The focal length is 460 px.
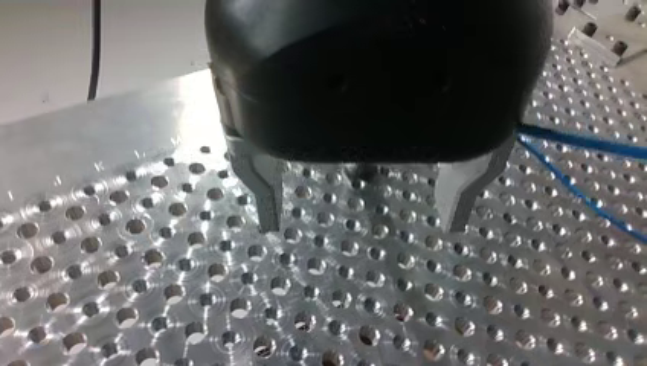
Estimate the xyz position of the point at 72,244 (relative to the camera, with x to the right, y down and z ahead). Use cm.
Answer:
(-11.3, 2.1, 20.6)

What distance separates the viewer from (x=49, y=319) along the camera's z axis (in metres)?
0.18

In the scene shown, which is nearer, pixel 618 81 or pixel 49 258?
pixel 49 258

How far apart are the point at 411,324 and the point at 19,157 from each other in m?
0.21

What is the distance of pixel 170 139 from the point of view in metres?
0.25

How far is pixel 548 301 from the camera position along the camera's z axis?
0.23 meters

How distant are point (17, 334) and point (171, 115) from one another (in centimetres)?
13.7

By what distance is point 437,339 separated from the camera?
204 millimetres

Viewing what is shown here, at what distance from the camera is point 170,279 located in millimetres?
202

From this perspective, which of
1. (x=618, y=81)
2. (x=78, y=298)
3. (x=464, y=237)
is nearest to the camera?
(x=78, y=298)

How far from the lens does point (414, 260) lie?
229mm

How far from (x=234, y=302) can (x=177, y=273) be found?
0.03 m

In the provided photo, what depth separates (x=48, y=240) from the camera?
0.20m

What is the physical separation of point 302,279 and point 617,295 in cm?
16.0

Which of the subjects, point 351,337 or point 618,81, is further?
point 618,81

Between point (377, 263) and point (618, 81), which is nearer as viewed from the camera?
point (377, 263)

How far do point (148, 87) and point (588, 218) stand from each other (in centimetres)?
26.7

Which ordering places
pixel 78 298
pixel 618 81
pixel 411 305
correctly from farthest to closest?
1. pixel 618 81
2. pixel 411 305
3. pixel 78 298

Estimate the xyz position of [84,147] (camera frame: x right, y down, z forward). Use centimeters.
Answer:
(-12.6, -2.6, 24.1)

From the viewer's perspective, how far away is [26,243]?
0.20 metres

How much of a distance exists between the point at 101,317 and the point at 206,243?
0.05 metres

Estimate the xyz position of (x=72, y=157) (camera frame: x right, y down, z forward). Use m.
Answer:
(-0.130, -0.020, 0.236)

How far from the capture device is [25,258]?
0.20m
